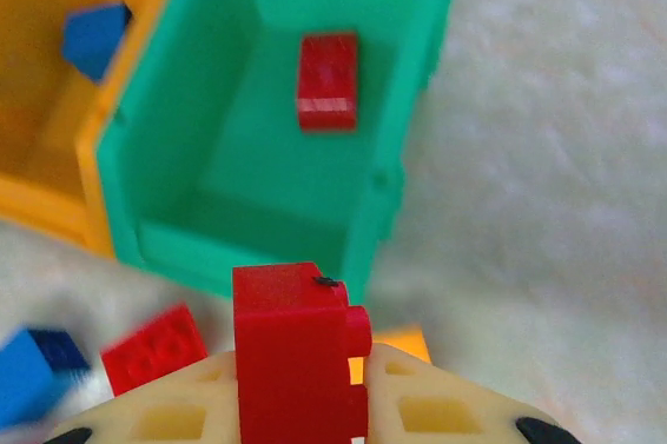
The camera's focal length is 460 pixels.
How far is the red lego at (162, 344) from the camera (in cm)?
22.3
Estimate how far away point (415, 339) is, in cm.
18.7
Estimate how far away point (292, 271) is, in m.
0.085
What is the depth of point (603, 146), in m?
0.228
